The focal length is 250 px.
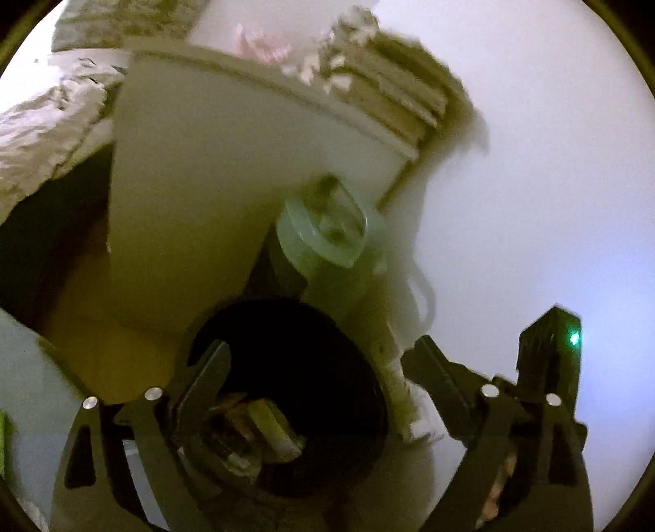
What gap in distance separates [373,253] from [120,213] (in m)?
0.485

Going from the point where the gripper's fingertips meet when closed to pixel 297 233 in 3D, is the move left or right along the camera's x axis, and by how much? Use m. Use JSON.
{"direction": "left", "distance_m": 0.034}

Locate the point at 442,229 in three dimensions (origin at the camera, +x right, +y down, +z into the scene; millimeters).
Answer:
(229, -84, 440)

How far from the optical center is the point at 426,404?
387mm

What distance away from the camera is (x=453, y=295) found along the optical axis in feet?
1.316

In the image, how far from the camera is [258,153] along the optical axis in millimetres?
391

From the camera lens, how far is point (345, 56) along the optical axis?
32.6cm

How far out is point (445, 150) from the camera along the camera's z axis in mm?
447

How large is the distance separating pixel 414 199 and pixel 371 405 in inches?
16.35

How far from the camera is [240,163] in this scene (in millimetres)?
395

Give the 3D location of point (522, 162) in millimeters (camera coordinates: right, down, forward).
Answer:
(345, -191, 300)

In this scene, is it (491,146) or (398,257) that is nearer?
(491,146)

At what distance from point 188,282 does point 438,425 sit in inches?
24.07

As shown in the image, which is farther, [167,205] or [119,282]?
[119,282]

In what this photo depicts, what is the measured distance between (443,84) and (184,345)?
0.587m

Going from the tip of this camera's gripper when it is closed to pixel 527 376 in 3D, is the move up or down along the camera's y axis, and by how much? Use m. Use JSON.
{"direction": "down", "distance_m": 0.058}

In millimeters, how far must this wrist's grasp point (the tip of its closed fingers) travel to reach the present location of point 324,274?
217

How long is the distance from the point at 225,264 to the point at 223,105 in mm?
339

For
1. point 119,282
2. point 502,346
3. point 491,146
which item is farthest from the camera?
point 119,282

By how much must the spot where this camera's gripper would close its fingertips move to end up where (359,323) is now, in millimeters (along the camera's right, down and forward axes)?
(87, 83, 451)

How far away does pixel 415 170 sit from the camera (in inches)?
20.06

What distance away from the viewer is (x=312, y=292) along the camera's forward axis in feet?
1.208

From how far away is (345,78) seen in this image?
1.195 feet

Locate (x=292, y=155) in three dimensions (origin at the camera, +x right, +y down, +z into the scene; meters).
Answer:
(-0.053, -0.209, 0.412)

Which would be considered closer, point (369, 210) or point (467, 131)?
point (369, 210)

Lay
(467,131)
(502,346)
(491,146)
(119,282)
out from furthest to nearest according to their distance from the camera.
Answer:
(119,282) → (467,131) → (491,146) → (502,346)

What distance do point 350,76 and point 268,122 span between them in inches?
7.02
